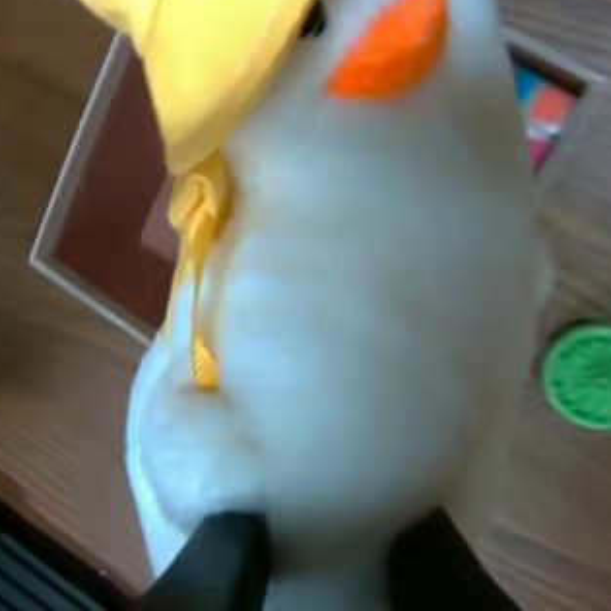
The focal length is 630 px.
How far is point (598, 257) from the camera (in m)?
0.317
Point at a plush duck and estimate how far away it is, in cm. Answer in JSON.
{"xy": [324, 398], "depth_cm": 8.0}
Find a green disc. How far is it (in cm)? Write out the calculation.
Location: (602, 369)
Edge pixels: (601, 324), (601, 429)
Apparent size = 429 - 324 = 105 px
True size ~ 5.1 cm
Depth = focal length * true size / apparent size = 630 * 5.1 / 105 = 30.6 cm
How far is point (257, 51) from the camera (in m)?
0.084
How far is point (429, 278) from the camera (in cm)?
8.6
